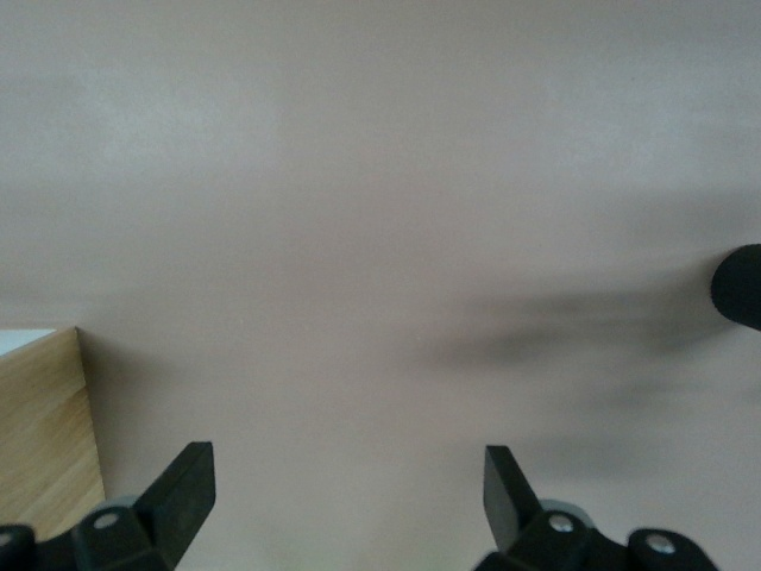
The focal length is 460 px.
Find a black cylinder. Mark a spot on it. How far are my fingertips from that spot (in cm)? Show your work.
Where the fingertips would meet: at (353, 455), depth ≈ 16.4 cm
Black cylinder: at (735, 284), depth ≈ 50.8 cm
Forward = object depth - fingertip depth = 50.8 - 16.4 = 34.4 cm
Right of the fingertips ≈ 40.3 cm
Down from the fingertips ≈ -6.2 cm
Straight-line distance = √(forward² + right² + down²) = √(34.4² + 40.3² + (-6.2)²) = 53.3 cm
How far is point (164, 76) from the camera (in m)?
0.478
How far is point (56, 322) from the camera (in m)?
0.531
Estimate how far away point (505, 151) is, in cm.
50.2
